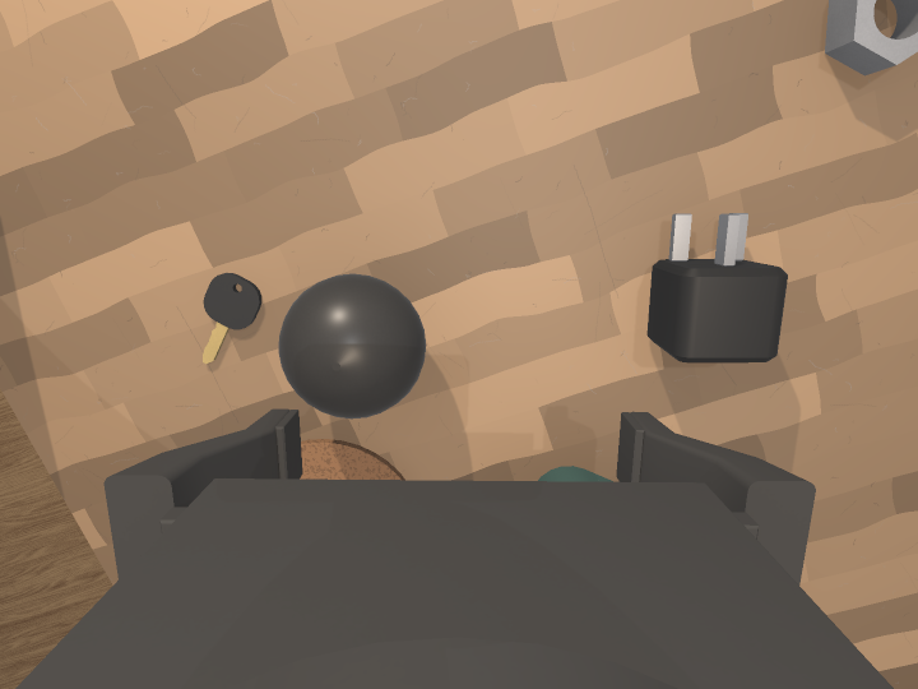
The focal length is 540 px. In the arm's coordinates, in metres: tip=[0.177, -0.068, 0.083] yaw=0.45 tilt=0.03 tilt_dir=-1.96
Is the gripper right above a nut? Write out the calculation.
Nut: at (863, 38)
Going straight down, the gripper lands at: (464, 365)
Offset right in the image ≈ 0.142 m
Offset up in the image ≈ 0.128 m
Image right, in the arm's axes = (cos(yaw), sin(yaw)) = (cos(0.45), sin(0.45)) = (0.900, 0.435)
Image up, in the arm's axes = (-sin(yaw), cos(yaw)) = (-0.435, 0.900)
Move = offset right × image right + offset up × image up = 0.142 × (0.900, 0.435) + 0.128 × (-0.435, 0.900) = (0.072, 0.177) m
Target = tip + move = (0.177, -0.068) + (0.072, 0.177) = (0.249, 0.109) m
Distance to move = √(0.072² + 0.177²) = 0.191 m
Lined up (within 0.02 m)? 0.191 ≥ 0.02, so no
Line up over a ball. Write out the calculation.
Ball: at (352, 346)
Going straight down, the gripper lands at: (464, 365)
Offset right in the image ≈ -0.038 m
Offset up in the image ≈ 0.023 m
Image right, in the arm's axes = (cos(yaw), sin(yaw)) = (cos(0.45), sin(0.45)) = (0.900, 0.435)
Image up, in the arm's axes = (-sin(yaw), cos(yaw)) = (-0.435, 0.900)
Move = offset right × image right + offset up × image up = -0.038 × (0.900, 0.435) + 0.023 × (-0.435, 0.900) = (-0.044, 0.004) m
Target = tip + move = (0.177, -0.068) + (-0.044, 0.004) = (0.133, -0.064) m
Distance to move = √((-0.044)² + 0.004²) = 0.044 m
Lined up before moving (within 0.02 m)? 0.044 ≥ 0.02, so no
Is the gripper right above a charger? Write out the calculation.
Charger: at (715, 299)
Going straight down, the gripper lands at: (464, 365)
Offset right in the image ≈ 0.090 m
Offset up in the image ≈ 0.037 m
Image right, in the arm's axes = (cos(yaw), sin(yaw)) = (cos(0.45), sin(0.45)) = (0.900, 0.435)
Image up, in the arm's axes = (-sin(yaw), cos(yaw)) = (-0.435, 0.900)
Move = offset right × image right + offset up × image up = 0.090 × (0.900, 0.435) + 0.037 × (-0.435, 0.900) = (0.065, 0.072) m
Target = tip + move = (0.177, -0.068) + (0.065, 0.072) = (0.242, 0.004) m
Distance to move = √(0.065² + 0.072²) = 0.097 m
Lined up (within 0.02 m)? 0.097 ≥ 0.02, so no
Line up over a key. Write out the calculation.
Key: at (228, 309)
Going straight down, the gripper lands at: (464, 365)
Offset right in the image ≈ -0.103 m
Offset up in the image ≈ 0.025 m
Image right, in the arm's axes = (cos(yaw), sin(yaw)) = (cos(0.45), sin(0.45)) = (0.900, 0.435)
Image up, in the arm's axes = (-sin(yaw), cos(yaw)) = (-0.435, 0.900)
Move = offset right × image right + offset up × image up = -0.103 × (0.900, 0.435) + 0.025 × (-0.435, 0.900) = (-0.104, -0.022) m
Target = tip + move = (0.177, -0.068) + (-0.104, -0.022) = (0.073, -0.090) m
Distance to move = √((-0.104)² + (-0.022)²) = 0.106 m
Lined up before moving (within 0.02 m)? 0.106 ≥ 0.02, so no
